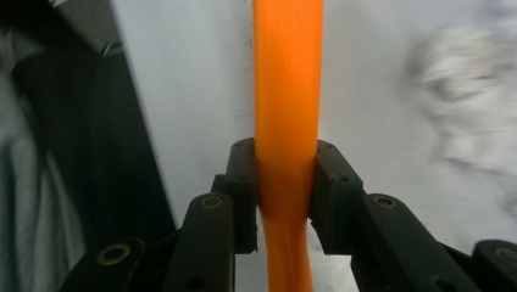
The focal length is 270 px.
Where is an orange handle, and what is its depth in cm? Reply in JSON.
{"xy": [288, 18], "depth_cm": 7.9}
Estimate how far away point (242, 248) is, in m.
0.080
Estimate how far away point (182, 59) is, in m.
0.205
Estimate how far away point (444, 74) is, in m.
0.161
